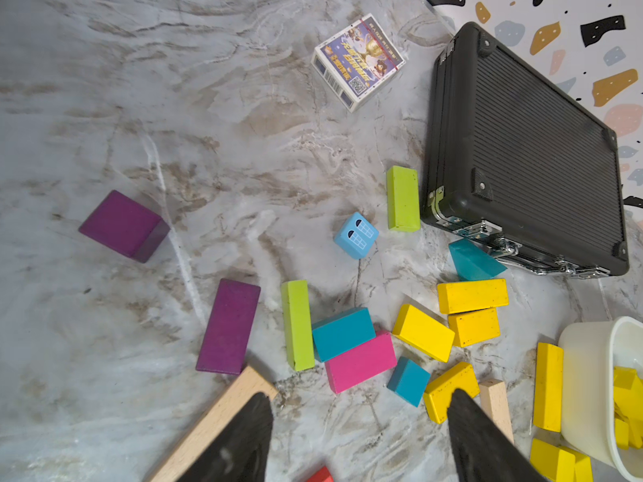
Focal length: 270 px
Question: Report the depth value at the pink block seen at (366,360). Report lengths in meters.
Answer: 0.230 meters

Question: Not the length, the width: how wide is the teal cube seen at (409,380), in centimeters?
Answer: 3.2 centimeters

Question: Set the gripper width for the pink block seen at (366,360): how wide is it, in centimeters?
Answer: 2.7 centimeters

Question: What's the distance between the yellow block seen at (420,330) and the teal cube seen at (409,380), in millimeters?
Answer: 43 millimeters

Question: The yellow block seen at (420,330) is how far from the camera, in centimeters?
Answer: 25.7 centimeters

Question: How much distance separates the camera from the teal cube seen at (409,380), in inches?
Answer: 9.6 inches

